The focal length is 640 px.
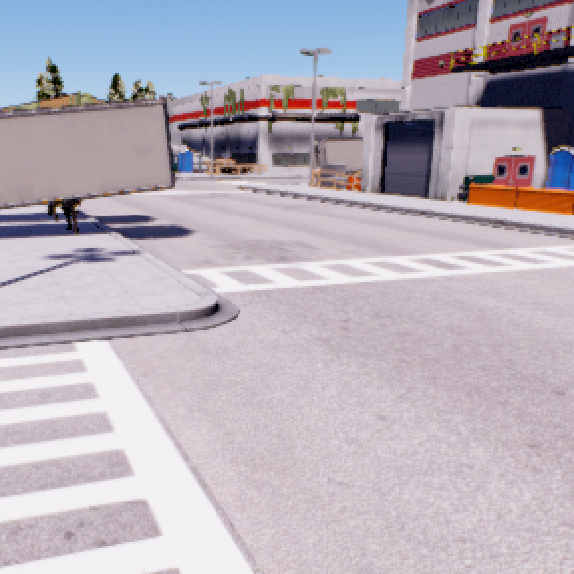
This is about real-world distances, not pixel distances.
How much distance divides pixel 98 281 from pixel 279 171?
6683 centimetres

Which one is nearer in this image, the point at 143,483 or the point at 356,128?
the point at 143,483

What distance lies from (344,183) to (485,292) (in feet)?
108

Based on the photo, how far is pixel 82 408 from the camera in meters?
7.37

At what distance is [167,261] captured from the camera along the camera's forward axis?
704 inches

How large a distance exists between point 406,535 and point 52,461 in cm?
343

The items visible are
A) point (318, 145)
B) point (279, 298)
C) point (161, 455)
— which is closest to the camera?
point (161, 455)

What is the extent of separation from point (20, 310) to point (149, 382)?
3.94 meters

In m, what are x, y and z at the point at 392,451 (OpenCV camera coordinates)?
(1.06, 1.73, 6.62)

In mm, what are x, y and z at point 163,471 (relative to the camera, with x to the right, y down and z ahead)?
(-1212, 1807, 5940)

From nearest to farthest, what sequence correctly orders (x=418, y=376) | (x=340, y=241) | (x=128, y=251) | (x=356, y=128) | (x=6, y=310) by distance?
(x=418, y=376), (x=6, y=310), (x=128, y=251), (x=340, y=241), (x=356, y=128)

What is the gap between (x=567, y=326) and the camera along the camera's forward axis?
38.9 feet

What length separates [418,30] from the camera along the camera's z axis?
52169 millimetres

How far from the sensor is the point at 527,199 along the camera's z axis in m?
31.9

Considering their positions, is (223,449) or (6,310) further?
(6,310)

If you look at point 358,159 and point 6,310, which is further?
point 358,159

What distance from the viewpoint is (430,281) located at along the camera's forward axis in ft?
51.7

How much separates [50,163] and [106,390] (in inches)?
546

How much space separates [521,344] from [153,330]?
598 cm

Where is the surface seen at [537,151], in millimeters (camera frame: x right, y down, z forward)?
(13934, -7446, 39109)

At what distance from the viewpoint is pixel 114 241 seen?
19.8 m

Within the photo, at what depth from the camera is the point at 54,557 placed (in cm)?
453

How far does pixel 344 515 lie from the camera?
211 inches
